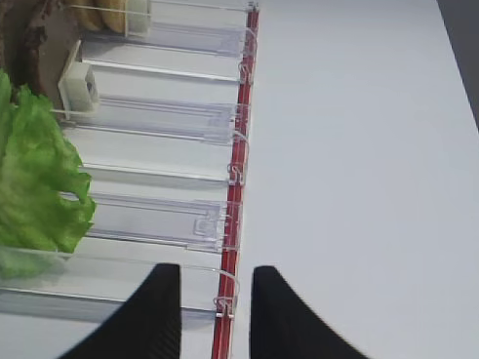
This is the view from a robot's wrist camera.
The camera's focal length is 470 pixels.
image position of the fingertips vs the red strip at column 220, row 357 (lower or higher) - higher
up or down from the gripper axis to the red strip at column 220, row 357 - down
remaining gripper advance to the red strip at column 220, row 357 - 4.8 inches
